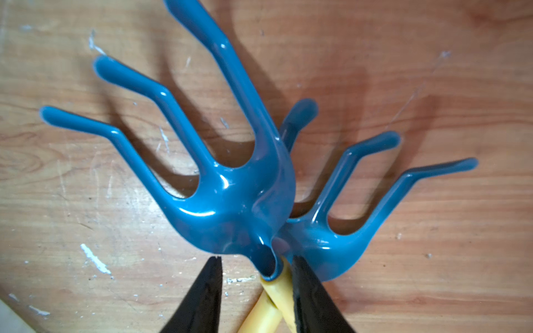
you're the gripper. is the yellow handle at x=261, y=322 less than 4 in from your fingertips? Yes
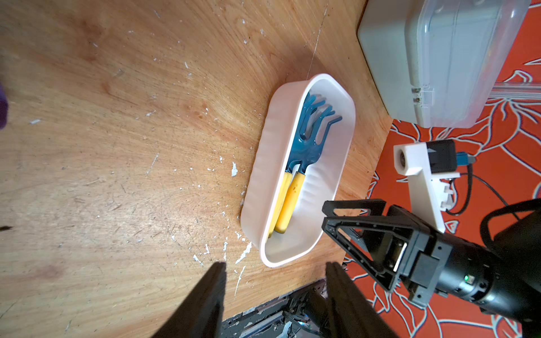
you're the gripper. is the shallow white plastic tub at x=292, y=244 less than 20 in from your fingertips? Yes
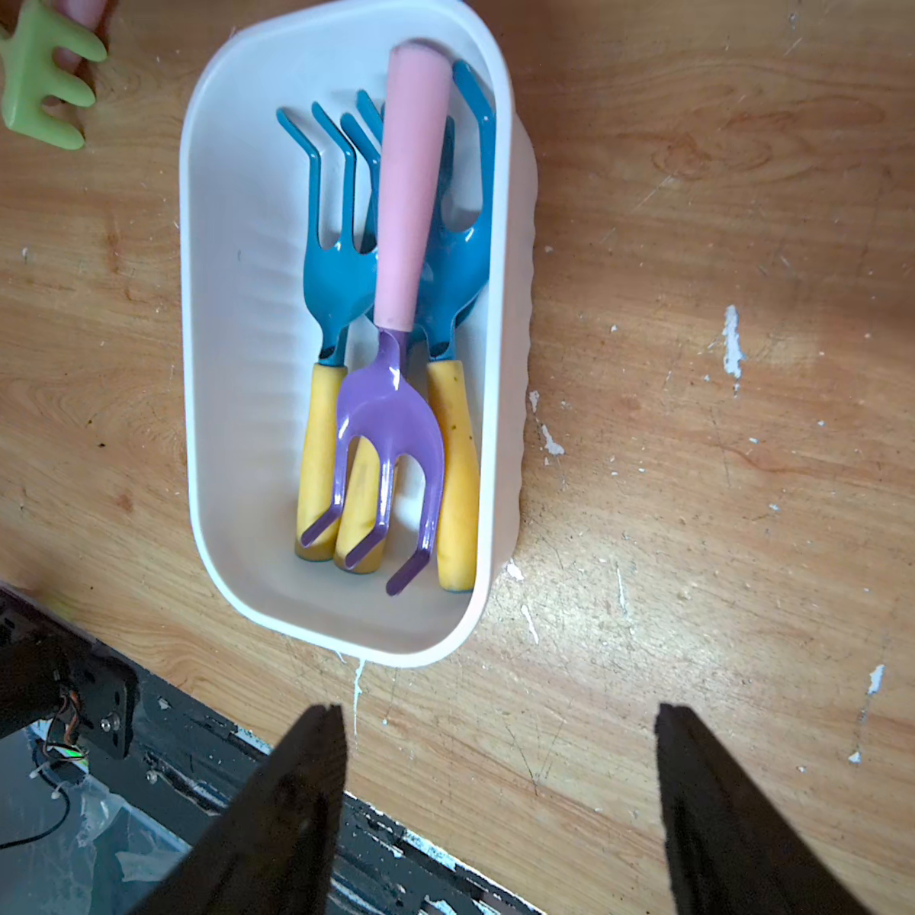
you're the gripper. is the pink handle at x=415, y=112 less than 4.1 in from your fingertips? No
